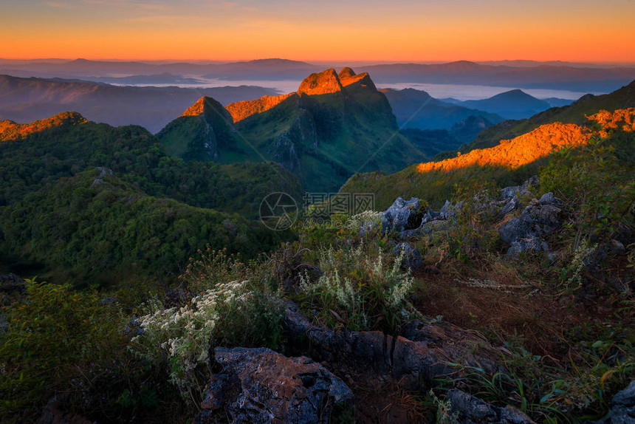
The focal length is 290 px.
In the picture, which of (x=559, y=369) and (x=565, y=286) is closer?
(x=559, y=369)

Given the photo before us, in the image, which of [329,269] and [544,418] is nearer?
[544,418]

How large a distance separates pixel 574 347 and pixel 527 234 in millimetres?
3322

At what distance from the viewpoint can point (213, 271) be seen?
16.5 ft

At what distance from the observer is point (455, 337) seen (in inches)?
140

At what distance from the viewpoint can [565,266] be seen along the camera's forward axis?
5.01 metres

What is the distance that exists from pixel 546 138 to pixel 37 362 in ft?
261

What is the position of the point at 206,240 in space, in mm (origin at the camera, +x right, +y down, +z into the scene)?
(-20205, 5169, 53281)

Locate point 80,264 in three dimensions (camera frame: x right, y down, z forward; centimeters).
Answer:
(-4461, 978, 5506)

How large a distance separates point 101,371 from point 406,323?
355cm

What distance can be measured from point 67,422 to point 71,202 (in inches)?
2925

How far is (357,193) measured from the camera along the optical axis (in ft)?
259

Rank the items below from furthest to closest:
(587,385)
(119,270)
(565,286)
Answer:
(119,270), (565,286), (587,385)

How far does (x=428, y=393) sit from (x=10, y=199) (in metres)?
102

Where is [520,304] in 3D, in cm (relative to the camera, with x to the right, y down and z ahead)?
(309, 141, 445)

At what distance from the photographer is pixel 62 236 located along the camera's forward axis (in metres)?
58.1

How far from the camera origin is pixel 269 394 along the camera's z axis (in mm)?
2701

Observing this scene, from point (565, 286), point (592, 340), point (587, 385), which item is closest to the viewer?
point (587, 385)

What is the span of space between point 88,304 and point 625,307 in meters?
7.85

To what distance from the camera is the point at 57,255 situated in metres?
56.9

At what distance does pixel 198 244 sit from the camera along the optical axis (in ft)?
172

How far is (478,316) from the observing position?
4.23 meters
